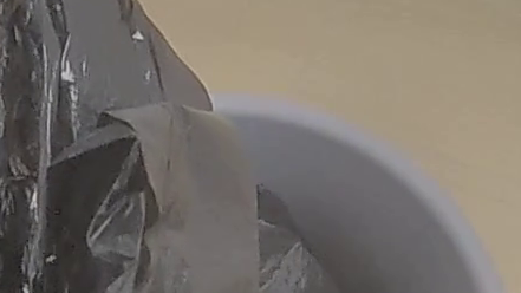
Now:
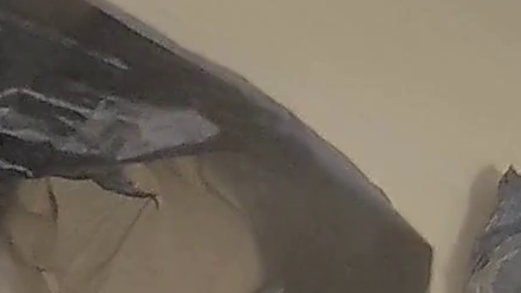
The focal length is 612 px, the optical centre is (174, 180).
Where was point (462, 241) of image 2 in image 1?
out of view
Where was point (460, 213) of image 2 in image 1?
out of view
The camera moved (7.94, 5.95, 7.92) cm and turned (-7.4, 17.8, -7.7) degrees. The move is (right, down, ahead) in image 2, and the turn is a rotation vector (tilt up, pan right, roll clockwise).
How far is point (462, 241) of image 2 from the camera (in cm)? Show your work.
Same point in image 1: out of view, so can't triangulate
Depth ≈ 41.9 cm
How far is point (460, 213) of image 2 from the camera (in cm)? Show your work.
Same point in image 1: out of view, so can't triangulate
Depth ≈ 42.7 cm
